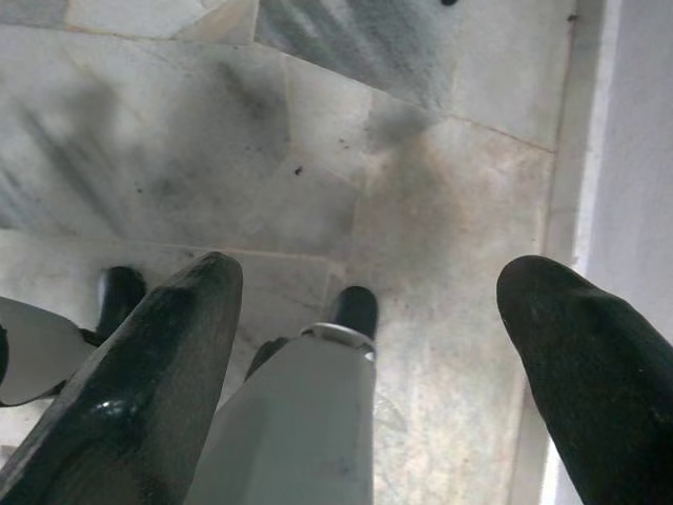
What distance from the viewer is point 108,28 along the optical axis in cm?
65.6

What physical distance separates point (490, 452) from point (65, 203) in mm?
729

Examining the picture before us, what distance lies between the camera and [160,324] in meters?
0.065

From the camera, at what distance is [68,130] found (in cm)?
64.9

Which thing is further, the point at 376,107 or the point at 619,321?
the point at 376,107

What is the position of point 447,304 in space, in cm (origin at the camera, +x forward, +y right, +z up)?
(62.9, 16.8, -8.7)

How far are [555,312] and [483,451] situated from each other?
2.082 ft

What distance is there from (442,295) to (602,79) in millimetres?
369

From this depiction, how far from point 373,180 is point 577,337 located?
0.583 m

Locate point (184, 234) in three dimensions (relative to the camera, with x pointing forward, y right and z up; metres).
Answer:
(0.640, -0.223, 0.017)

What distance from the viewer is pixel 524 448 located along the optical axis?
60.0 centimetres

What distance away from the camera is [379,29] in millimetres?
655

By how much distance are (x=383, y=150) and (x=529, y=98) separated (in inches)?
9.45

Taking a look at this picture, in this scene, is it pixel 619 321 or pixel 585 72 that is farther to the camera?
pixel 585 72

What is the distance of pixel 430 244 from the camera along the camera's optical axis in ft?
2.086

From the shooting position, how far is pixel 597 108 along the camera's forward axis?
0.580 metres

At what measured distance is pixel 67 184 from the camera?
64.5cm

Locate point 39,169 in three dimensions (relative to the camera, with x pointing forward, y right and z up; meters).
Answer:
(0.646, -0.444, 0.114)

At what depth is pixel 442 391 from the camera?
2.036ft

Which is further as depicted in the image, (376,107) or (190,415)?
(376,107)

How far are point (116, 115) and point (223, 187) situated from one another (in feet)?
0.652
